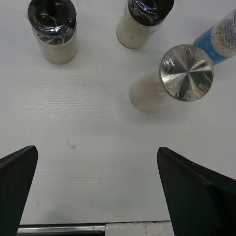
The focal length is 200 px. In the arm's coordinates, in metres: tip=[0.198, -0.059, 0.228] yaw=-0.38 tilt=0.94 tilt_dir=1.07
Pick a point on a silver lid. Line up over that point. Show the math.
Silver lid: pixel (177, 77)
Going straight down, the gripper lands at: (83, 141)
Error right in the image ≈ 0.098 m
Error up in the image ≈ 0.077 m
Image right, in the arm's axes = (cos(yaw), sin(yaw)) = (cos(-0.38), sin(-0.38)) = (0.929, -0.371)
Image up, in the arm's axes = (-sin(yaw), cos(yaw)) = (0.371, 0.929)
Move = error right × image right + error up × image up = 0.098 × (0.929, -0.371) + 0.077 × (0.371, 0.929) = (0.120, 0.035) m
Goal = tip + move = (0.198, -0.059) + (0.120, 0.035) = (0.318, -0.024) m
Length of the move = √(0.120² + 0.035²) = 0.125 m
Lined up before moving (within 0.02 m)? 0.125 ≥ 0.02, so no
